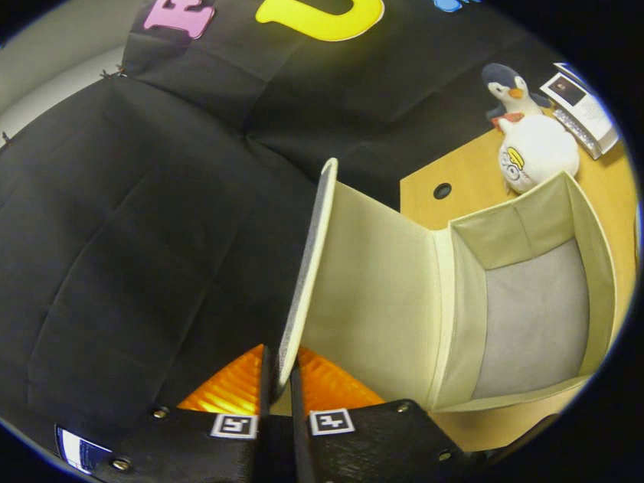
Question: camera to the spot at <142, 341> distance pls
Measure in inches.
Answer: 17.0 inches, roughly.

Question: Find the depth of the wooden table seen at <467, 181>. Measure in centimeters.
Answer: It's roughly 53.0 centimeters from the lens.

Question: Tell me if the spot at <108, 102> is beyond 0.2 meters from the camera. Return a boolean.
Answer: true

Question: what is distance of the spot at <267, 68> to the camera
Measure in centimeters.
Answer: Somewhere near 57.4 centimeters.

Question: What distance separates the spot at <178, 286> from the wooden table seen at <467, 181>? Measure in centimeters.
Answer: I'd say 77.1 centimeters.

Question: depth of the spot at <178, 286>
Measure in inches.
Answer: About 21.1 inches from the camera.

